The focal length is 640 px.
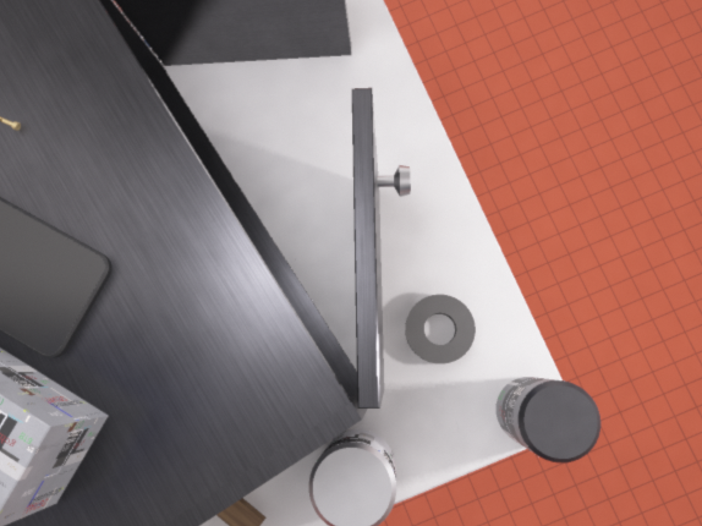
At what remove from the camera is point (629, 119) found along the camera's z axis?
132.8 cm

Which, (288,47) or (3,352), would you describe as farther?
(288,47)

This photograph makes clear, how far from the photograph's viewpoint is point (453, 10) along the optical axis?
4.554 ft

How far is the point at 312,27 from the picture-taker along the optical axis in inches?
25.35

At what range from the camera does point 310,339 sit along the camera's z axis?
406 mm

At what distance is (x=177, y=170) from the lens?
42.9 cm

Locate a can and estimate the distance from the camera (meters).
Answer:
(354, 482), 0.534 meters

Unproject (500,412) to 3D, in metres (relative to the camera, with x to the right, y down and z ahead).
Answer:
(0.142, 0.142, 0.608)

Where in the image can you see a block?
(242, 519)

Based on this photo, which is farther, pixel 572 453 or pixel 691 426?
pixel 691 426

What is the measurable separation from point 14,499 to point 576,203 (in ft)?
3.891

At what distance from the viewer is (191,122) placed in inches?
27.36

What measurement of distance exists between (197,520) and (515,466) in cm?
96.9

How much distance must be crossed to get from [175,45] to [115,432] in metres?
0.432

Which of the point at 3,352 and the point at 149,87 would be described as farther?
the point at 149,87

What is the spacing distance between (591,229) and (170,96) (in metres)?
0.915

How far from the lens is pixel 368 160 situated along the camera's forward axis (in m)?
0.422

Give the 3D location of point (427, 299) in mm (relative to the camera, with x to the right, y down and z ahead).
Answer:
(77, 36, 643)

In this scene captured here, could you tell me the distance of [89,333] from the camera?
16.38 inches
